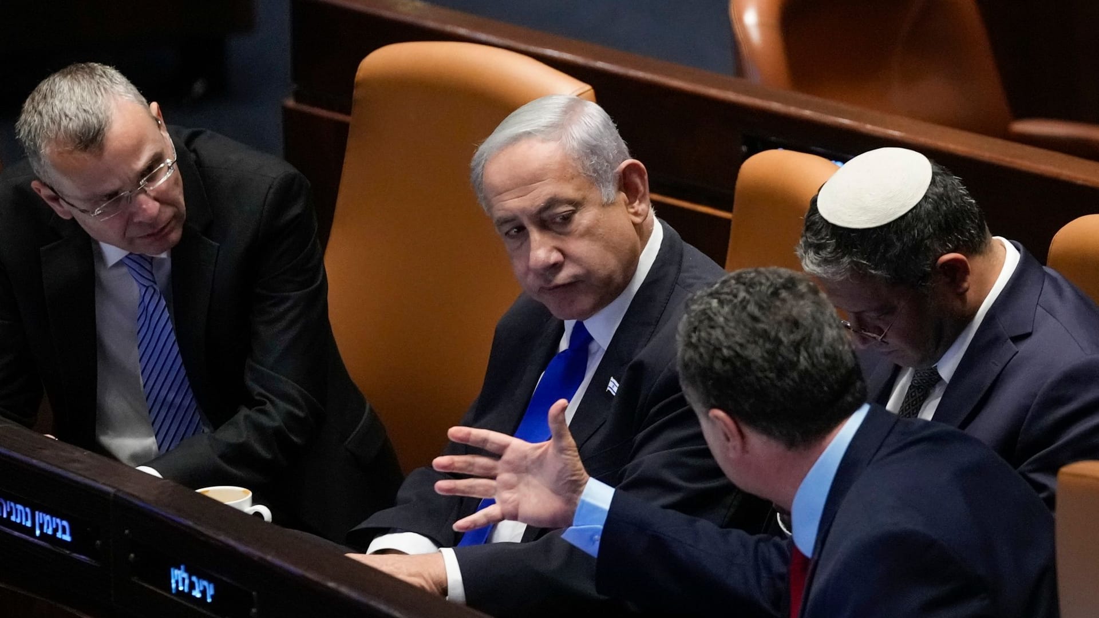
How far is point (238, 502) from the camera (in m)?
10.97
